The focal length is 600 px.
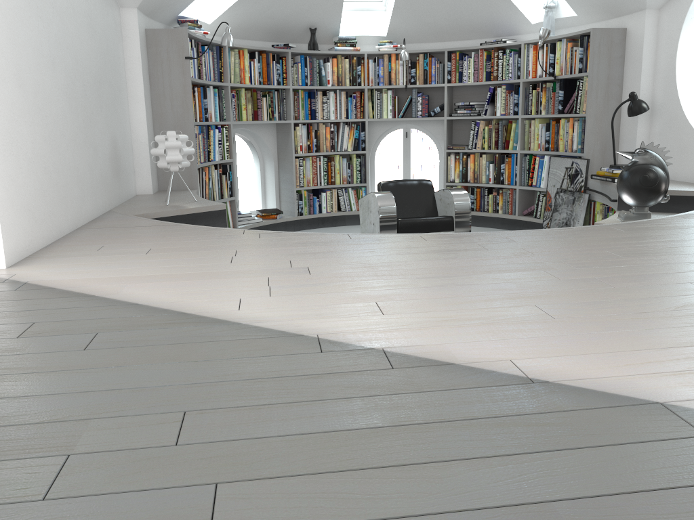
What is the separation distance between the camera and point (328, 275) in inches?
88.8

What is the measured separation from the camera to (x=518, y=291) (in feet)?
6.53

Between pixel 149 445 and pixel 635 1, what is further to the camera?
pixel 635 1

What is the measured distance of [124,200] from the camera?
180 inches

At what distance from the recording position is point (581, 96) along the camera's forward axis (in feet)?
19.0

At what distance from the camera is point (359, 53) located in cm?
700

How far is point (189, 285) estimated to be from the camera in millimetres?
2154

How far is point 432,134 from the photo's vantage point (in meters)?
7.59

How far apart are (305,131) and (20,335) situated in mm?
5521

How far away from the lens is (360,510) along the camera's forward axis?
2.92 ft

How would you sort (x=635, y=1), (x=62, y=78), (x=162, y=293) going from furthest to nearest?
(x=635, y=1)
(x=62, y=78)
(x=162, y=293)

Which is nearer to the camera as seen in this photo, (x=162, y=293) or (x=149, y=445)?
(x=149, y=445)

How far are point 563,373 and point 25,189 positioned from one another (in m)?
2.43

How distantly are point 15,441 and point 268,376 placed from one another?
0.51 metres

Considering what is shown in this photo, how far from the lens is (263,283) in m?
2.16

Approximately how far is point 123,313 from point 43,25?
1.97 meters

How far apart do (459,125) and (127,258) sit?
5442mm

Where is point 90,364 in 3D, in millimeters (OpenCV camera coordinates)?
(-622, 297, 1456)

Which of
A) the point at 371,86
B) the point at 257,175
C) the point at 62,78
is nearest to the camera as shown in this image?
the point at 62,78

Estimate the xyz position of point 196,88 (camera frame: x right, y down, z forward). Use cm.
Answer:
(-138, -141, 551)

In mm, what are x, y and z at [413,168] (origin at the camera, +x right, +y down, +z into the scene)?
(3615, -3960, 32530)

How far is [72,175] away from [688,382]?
3.16 m

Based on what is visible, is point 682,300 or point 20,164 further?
point 20,164
